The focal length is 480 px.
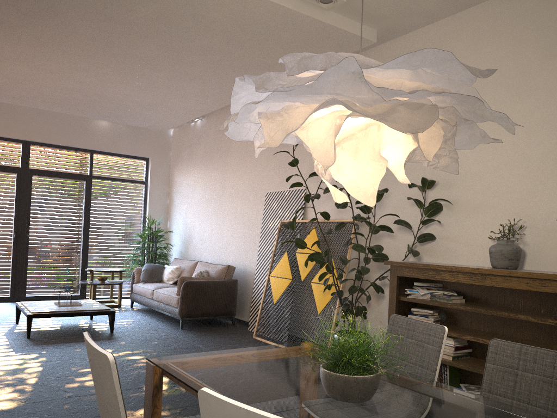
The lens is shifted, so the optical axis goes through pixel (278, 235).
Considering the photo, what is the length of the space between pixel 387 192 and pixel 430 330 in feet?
8.04

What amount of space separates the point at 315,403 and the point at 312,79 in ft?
3.71

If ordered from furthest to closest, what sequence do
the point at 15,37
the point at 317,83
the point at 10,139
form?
the point at 10,139 → the point at 15,37 → the point at 317,83

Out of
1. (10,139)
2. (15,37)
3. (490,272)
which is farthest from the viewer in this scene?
(10,139)

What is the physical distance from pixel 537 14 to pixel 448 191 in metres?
1.61

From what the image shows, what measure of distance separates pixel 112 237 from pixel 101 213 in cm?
53

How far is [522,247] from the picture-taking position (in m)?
3.95

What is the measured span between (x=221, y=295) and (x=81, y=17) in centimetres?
400

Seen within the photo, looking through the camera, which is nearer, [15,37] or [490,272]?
[490,272]

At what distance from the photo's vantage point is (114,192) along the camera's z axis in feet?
31.8

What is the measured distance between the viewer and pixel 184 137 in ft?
31.7

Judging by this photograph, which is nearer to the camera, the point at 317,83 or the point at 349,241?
the point at 317,83

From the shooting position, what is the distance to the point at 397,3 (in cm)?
444

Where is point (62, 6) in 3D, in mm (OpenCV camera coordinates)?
(-2036, -2158, 4548)

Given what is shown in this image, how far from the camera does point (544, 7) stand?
12.8 feet

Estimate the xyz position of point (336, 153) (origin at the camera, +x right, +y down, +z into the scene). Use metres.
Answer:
(0.20, -0.29, 1.69)

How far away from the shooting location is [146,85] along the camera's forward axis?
680cm

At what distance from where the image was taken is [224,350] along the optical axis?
2.54 meters

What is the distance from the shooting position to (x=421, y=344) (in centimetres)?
252

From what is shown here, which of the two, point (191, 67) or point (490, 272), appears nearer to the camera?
point (490, 272)

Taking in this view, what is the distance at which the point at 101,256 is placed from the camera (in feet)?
31.4

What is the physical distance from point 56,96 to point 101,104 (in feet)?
2.23

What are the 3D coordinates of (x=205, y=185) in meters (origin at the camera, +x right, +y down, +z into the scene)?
(-1.34, -0.92, 8.79)
